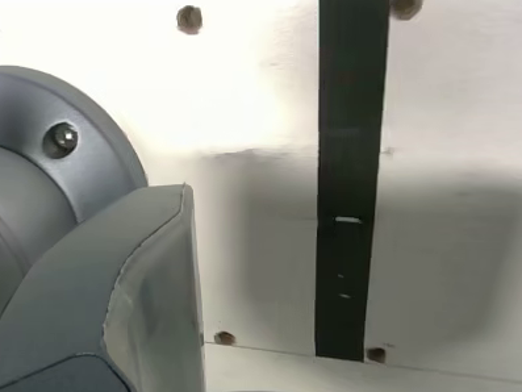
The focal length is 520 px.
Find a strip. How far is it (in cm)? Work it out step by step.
Position in the image: (350, 158)
Edges: (319, 159), (378, 163)
Apparent span = sqrt((378 - 319)^2 + (163 - 159)^2) = 59 px
True span ≈ 1.9 cm
Distance = focal length * true span / apparent span = 520 * 1.9 / 59 = 16.7 cm
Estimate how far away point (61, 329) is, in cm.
8.1
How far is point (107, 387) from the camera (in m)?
0.071
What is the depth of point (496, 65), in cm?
14.6
